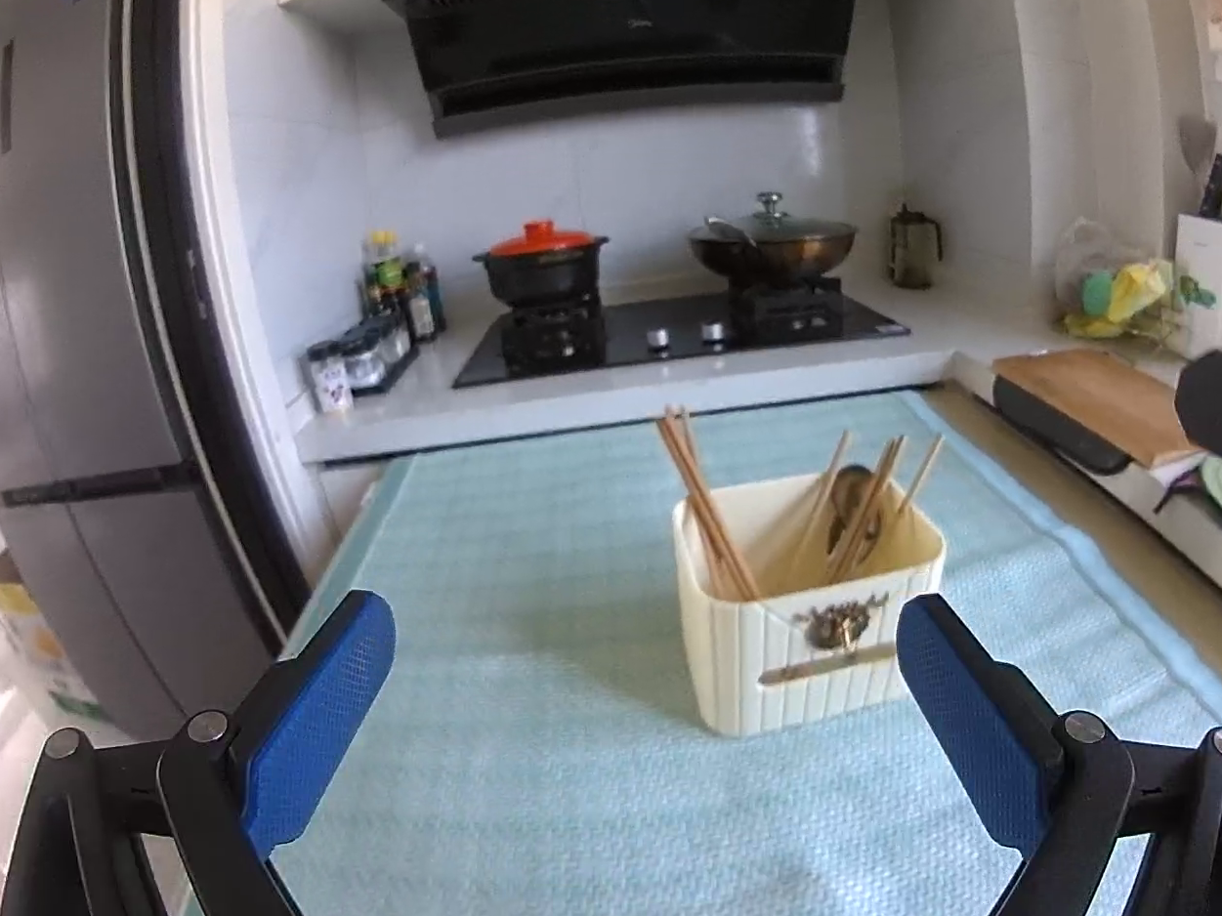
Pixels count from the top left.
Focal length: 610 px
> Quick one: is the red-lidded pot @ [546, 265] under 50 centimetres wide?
Yes.
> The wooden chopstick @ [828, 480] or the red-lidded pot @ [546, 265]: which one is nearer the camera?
Pretty sure it's the wooden chopstick.
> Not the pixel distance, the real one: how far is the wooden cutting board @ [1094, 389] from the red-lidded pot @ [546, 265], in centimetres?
That's roughly 85.0 centimetres.
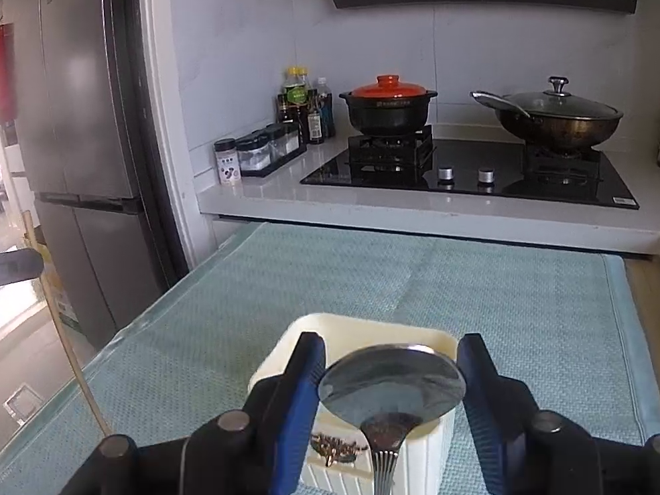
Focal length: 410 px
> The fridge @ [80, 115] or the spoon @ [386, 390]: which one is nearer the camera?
Pretty sure it's the spoon.
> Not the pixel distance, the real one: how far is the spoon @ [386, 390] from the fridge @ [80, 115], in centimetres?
That's roughly 122.0 centimetres.
